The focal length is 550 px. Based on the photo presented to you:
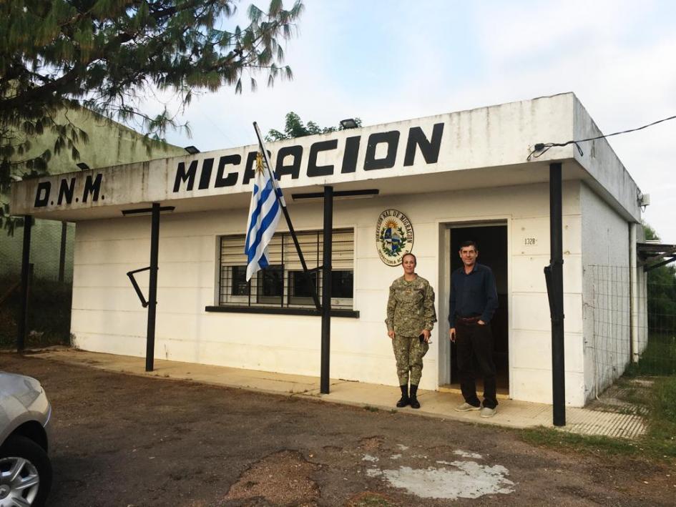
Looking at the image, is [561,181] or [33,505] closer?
[33,505]

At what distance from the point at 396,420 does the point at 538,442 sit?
1.40m

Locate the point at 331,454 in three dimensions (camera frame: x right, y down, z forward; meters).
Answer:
(-0.05, 1.65, 4.50)

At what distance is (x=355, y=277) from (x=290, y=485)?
4.19m

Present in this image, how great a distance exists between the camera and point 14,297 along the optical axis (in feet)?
42.7

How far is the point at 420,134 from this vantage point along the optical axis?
619cm

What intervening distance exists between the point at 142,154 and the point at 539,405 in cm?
1423

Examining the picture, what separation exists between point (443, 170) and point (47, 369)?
677 cm

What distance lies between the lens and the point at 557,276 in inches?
215

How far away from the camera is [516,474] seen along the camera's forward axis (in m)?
4.07

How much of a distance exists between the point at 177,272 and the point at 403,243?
434 cm

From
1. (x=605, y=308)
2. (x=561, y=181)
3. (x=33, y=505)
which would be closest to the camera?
(x=33, y=505)

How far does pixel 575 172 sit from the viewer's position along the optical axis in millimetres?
5969

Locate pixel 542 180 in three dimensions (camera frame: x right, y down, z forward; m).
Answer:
(2.38, -0.85, 6.38)

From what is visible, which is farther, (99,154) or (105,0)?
(99,154)

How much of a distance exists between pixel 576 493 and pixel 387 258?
4.20 metres

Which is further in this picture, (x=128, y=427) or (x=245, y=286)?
(x=245, y=286)

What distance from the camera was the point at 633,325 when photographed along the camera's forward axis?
9555 millimetres

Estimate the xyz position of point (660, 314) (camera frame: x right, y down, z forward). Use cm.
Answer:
(698, 133, 1188)

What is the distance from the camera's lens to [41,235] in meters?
15.0

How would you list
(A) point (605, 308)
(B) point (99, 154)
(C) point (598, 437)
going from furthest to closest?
(B) point (99, 154) → (A) point (605, 308) → (C) point (598, 437)

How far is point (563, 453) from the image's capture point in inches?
180

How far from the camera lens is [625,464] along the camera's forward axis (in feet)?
14.1
